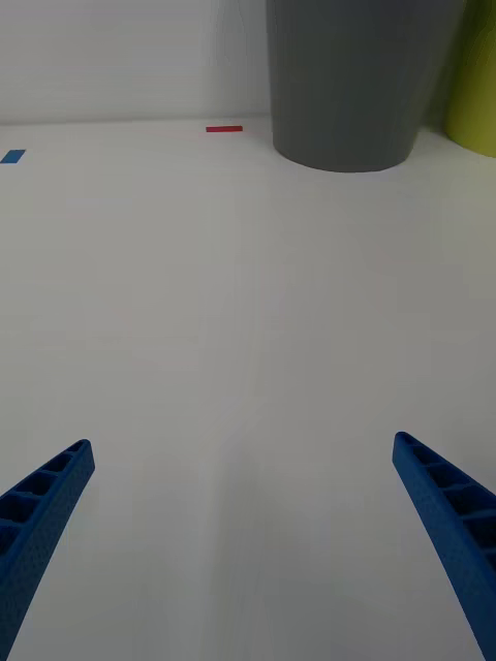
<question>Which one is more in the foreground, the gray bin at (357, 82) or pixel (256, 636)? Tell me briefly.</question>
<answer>It looks like pixel (256, 636) is nearer.</answer>
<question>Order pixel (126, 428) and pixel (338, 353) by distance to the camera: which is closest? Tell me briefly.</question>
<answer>That's pixel (126, 428).</answer>
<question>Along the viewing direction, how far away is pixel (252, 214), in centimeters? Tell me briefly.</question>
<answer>Roughly 35.8 centimeters from the viewpoint.</answer>
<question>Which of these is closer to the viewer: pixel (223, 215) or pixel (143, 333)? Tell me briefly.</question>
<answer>Pretty sure it's pixel (143, 333).</answer>
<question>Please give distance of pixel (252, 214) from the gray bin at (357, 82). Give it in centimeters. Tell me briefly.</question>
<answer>I get 14.8 centimeters.</answer>
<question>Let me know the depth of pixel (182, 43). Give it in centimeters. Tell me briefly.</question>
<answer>Around 47.2 centimeters.</answer>
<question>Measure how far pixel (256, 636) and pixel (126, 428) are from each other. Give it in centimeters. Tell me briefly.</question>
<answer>Somewhere around 10.9 centimeters.</answer>
